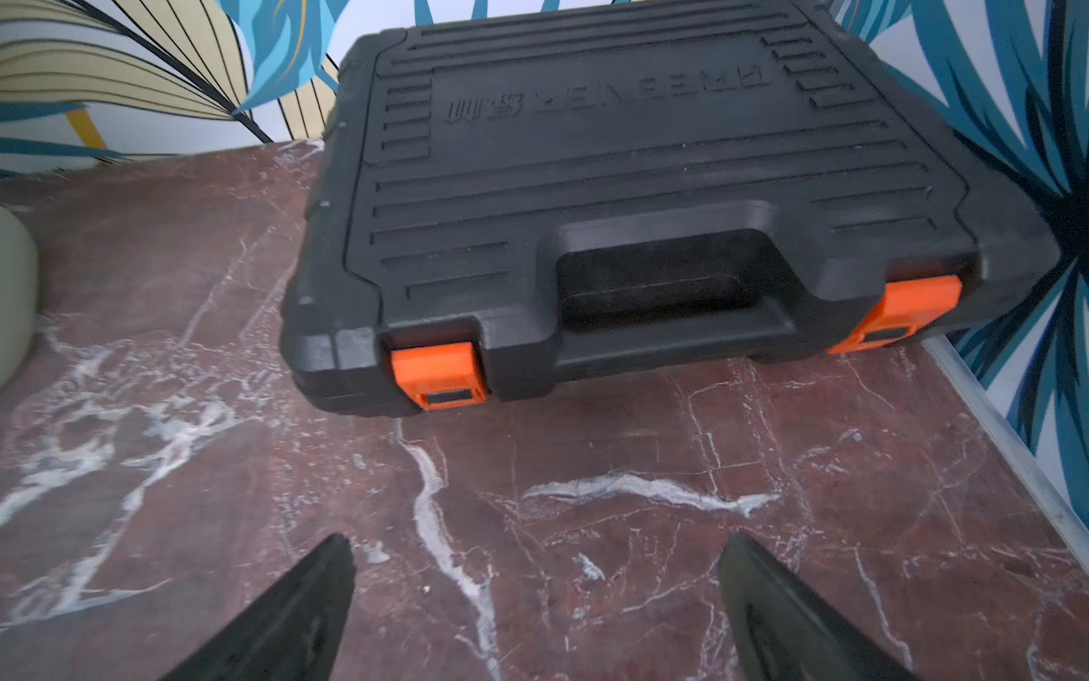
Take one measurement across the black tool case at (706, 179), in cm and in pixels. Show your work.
Physical span: about 34.8 cm
Endpoints: (304, 236), (965, 143)
Apparent span = sqrt((965 - 304)^2 + (236 - 143)^2) = 668 px
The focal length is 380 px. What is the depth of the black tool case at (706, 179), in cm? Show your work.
Depth = focal length * physical span / apparent span = 380 * 34.8 / 668 = 19.8 cm
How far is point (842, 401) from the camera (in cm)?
22.0
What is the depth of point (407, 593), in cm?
18.5
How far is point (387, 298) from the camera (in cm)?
17.1
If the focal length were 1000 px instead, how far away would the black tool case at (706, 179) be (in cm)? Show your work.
Depth = focal length * physical span / apparent span = 1000 * 34.8 / 668 = 52.1 cm
